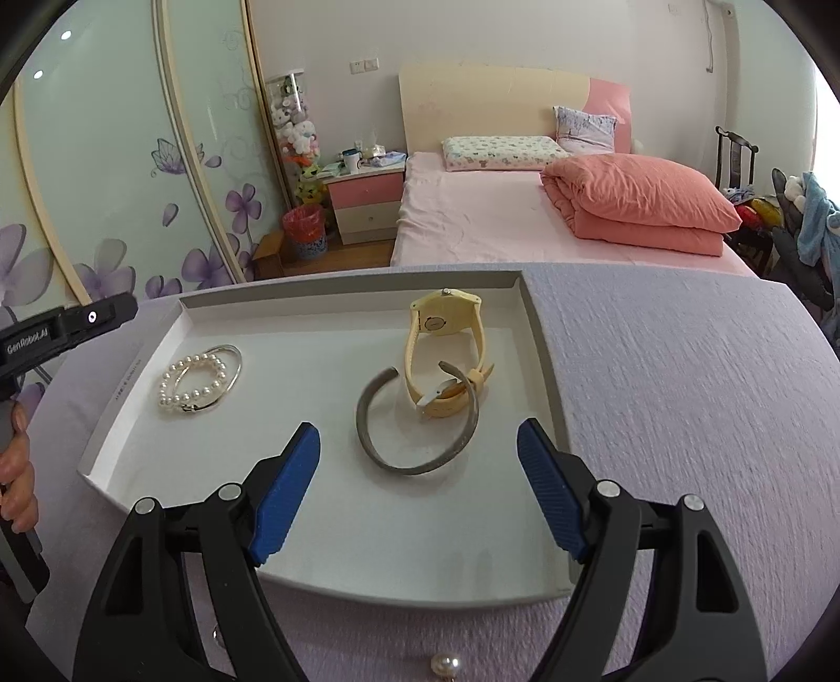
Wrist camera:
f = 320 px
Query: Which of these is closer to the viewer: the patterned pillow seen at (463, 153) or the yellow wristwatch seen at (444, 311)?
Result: The yellow wristwatch, it seems.
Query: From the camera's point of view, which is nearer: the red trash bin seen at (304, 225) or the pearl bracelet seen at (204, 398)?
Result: The pearl bracelet.
